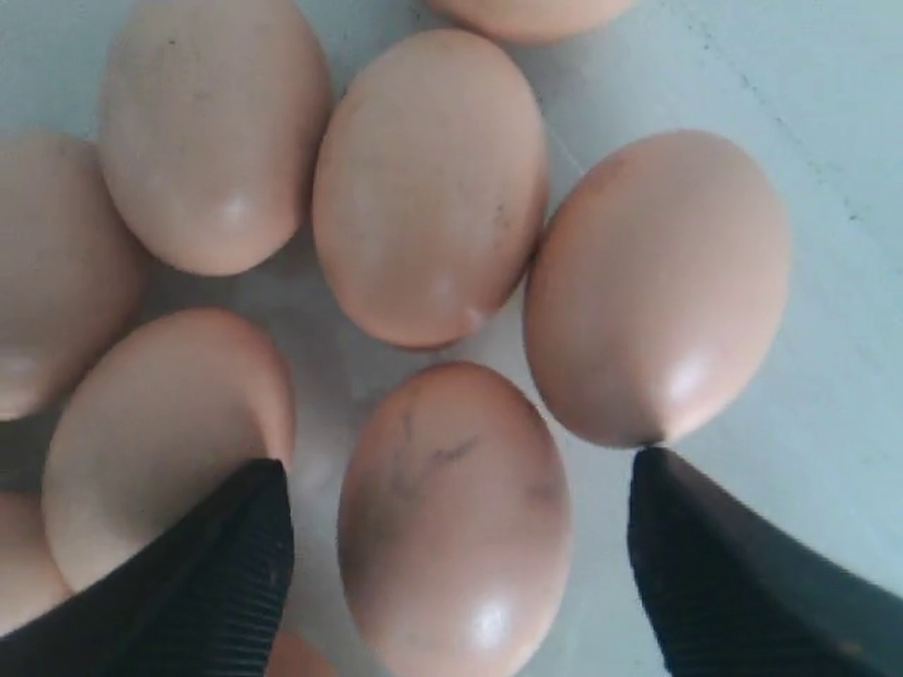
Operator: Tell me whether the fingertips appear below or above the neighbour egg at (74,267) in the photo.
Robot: below
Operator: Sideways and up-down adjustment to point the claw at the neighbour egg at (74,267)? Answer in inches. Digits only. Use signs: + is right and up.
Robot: (-2.7, +1.5)
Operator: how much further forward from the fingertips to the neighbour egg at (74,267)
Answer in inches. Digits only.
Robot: 0.7
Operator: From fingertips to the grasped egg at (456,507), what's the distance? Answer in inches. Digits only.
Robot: 0.5
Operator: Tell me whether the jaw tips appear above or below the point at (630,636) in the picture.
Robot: above
